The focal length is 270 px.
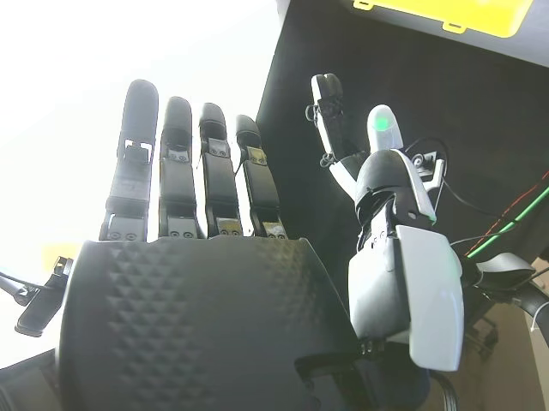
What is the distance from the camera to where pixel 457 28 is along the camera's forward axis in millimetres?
324
